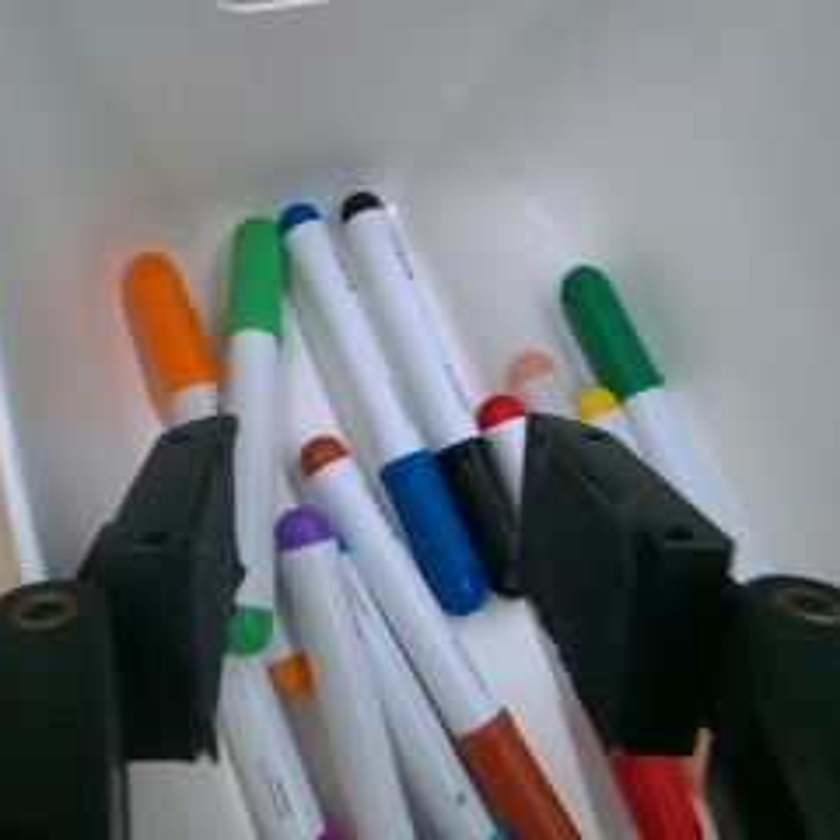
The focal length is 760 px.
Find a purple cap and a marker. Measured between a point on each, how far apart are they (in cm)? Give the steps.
Purple cap: pixel (302, 530), depth ≈ 20.4 cm
Marker: pixel (411, 463), depth ≈ 21.4 cm
Gap across the image ≈ 3.5 cm
Depth gap = 21.4 - 20.4 = 1.0 cm
Straight-line distance = sqrt(gap across the image^2 + depth gap^2) = sqrt(3.5^2 + 1.0^2) = 3.6 cm
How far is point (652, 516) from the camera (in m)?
0.073
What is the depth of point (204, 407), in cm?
21.2
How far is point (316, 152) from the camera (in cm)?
22.7
